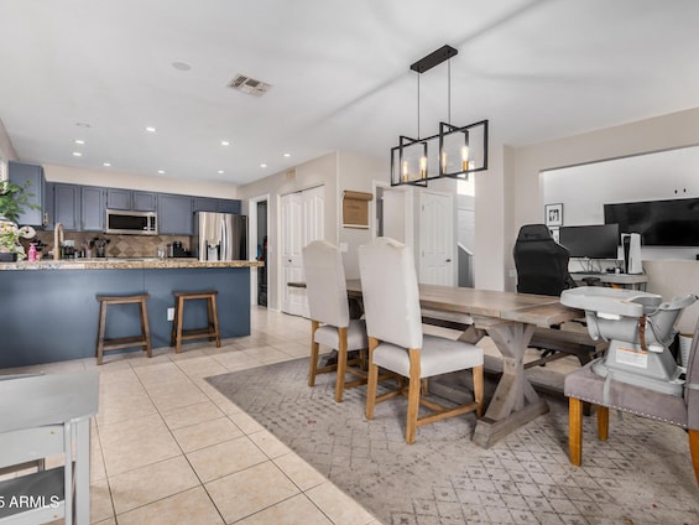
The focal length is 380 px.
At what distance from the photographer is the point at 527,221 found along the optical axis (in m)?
4.60

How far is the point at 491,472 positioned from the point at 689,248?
434 cm

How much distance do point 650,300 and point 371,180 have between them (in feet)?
13.6

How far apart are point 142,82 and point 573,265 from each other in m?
4.79

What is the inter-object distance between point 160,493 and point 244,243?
6.04 metres

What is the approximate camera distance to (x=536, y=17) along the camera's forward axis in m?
2.16

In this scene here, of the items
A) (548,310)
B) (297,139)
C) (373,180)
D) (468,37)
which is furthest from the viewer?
(373,180)

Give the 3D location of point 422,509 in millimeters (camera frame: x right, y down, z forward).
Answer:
(285, 956, 1473)

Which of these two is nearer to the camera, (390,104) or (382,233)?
(390,104)

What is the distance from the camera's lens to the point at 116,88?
3.25m

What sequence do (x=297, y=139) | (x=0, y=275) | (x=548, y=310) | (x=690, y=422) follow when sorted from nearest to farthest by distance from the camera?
(x=690, y=422) → (x=548, y=310) → (x=0, y=275) → (x=297, y=139)

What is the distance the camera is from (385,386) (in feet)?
9.44

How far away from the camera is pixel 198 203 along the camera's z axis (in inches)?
286

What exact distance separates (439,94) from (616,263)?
274 centimetres

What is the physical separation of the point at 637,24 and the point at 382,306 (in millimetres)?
2256

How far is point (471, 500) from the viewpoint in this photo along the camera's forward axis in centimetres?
152

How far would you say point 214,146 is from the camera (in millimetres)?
5006

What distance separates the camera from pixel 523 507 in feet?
4.82

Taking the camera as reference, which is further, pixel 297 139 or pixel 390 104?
pixel 297 139

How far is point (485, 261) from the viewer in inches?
189

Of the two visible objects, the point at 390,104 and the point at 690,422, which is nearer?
the point at 690,422

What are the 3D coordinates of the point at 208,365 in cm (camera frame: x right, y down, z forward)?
(-124, 91, 344)

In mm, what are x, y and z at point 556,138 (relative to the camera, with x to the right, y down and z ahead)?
(2398, -1442, 4323)
